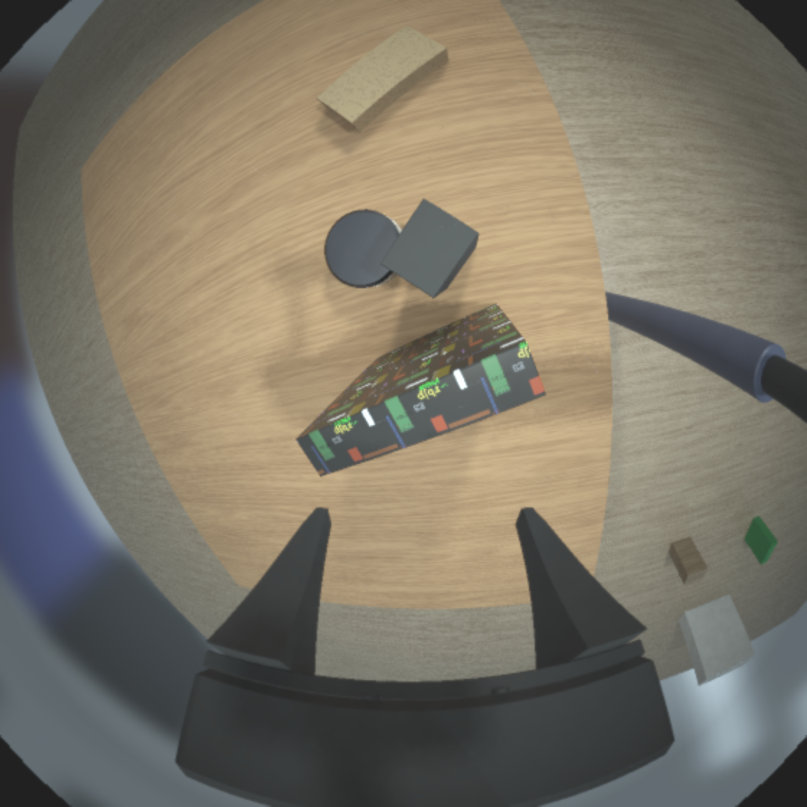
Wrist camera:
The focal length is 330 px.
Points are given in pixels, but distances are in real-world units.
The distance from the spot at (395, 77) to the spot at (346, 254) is 217 mm.
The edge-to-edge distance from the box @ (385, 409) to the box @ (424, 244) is 36 mm.
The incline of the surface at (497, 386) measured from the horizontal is 0°.
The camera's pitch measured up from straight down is 26°.
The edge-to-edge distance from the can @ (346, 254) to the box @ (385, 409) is 72 mm.
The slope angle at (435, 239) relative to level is 0°.
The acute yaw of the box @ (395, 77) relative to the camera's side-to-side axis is 43°.
